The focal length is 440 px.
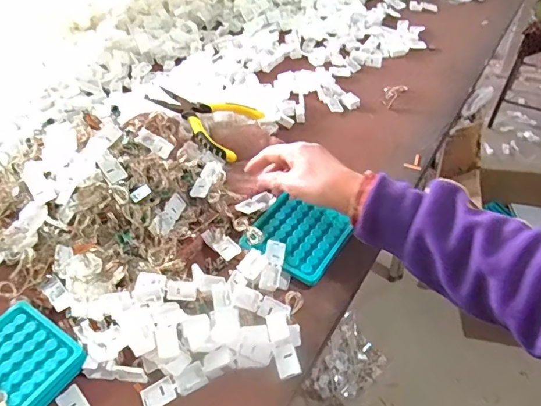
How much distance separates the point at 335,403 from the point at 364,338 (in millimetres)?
168

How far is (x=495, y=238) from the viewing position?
1.131 ft

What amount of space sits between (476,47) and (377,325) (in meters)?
0.701

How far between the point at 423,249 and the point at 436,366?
852mm

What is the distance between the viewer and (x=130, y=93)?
701 mm

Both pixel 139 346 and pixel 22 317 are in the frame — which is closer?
pixel 139 346

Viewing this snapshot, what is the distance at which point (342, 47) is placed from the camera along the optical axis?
793 millimetres

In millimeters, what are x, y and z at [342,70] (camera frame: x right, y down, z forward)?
(122, -225, 747)

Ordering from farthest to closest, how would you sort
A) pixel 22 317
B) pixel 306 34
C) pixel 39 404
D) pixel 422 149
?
1. pixel 306 34
2. pixel 422 149
3. pixel 22 317
4. pixel 39 404

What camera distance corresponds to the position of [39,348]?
38.9 centimetres

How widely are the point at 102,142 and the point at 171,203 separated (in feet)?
0.348

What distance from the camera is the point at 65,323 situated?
0.414 m

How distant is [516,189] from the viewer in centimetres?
138.8

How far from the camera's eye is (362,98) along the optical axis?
0.688 metres

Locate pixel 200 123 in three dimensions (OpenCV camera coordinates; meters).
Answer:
(-0.092, -0.106, 0.583)

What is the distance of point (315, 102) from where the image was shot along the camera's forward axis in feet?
2.235

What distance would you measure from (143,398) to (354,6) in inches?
31.66

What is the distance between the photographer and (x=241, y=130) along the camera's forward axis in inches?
23.04

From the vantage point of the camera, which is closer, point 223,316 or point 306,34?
point 223,316

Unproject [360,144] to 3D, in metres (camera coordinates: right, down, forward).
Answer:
(0.128, -0.083, 0.623)

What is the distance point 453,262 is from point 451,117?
0.354m

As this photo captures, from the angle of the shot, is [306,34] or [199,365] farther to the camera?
[306,34]

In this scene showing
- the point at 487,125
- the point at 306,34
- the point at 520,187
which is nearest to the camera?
the point at 306,34
